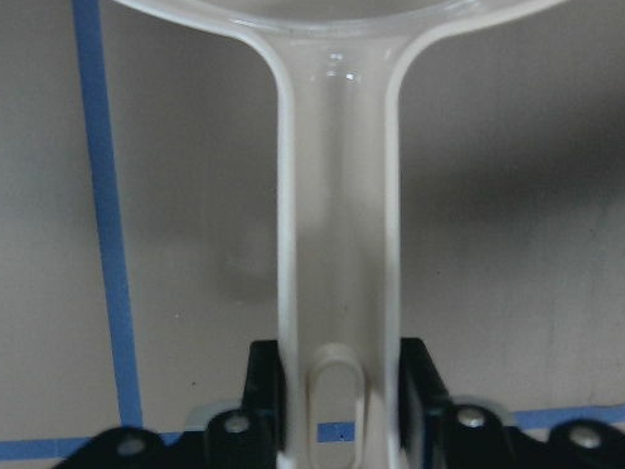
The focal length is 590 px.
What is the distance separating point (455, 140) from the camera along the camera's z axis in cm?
24.3

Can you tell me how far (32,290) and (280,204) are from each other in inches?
5.75

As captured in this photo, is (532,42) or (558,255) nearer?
(532,42)

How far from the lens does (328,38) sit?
16.4 cm

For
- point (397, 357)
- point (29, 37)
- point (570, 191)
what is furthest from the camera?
point (570, 191)

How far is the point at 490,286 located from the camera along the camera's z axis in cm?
25.9

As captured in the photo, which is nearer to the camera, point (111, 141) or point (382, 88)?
point (382, 88)

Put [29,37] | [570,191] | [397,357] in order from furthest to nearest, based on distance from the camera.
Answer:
1. [570,191]
2. [29,37]
3. [397,357]

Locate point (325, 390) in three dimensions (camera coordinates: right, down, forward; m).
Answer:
(0.005, 0.065, 0.246)

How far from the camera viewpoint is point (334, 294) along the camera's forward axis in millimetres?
163

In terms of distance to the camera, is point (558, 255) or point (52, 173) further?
point (558, 255)

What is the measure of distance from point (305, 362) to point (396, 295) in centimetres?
3.0

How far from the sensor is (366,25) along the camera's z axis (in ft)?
0.631

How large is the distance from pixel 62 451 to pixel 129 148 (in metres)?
0.142

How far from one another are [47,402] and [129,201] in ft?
0.327

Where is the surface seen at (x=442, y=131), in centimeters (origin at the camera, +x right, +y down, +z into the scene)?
(5.3, -4.2, 24.2)

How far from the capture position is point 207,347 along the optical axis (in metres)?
0.257

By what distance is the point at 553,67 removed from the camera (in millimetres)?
239

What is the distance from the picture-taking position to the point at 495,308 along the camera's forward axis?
26.2cm

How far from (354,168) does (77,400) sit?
0.580 ft

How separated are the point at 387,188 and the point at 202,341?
135 mm

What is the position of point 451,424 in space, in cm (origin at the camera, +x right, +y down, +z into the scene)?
(2.6, 3.5, 11.1)

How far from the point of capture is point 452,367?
0.268 meters
